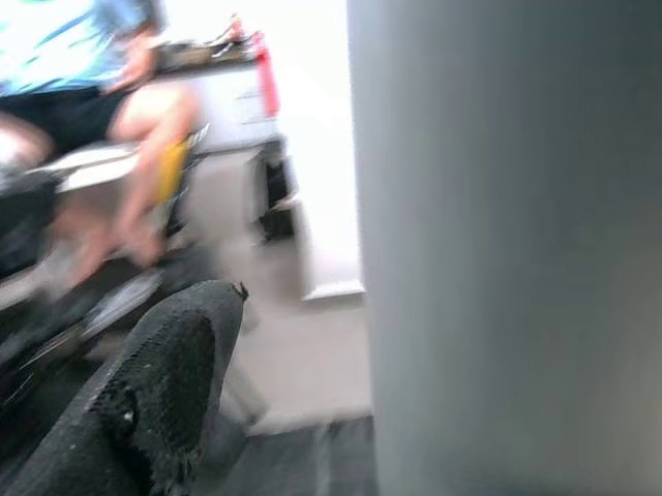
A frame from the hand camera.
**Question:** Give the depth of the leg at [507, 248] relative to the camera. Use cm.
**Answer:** 4.9 centimeters

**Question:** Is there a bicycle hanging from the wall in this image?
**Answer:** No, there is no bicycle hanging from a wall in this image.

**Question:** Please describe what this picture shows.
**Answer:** The picture shows a blurry indoor scene with a seated person in a light blue top and dark shorts at the upper left, a worn dark fabric-covered item at the lower left, and a large smooth grey surface filling the right side.

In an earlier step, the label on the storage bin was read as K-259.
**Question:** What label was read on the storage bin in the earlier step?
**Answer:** K-259

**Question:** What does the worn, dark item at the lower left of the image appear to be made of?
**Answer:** It appears to be made of a woven fabric.

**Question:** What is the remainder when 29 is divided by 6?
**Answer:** The remainder is 5.

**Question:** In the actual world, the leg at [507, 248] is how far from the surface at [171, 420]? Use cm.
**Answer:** 5.8 centimeters

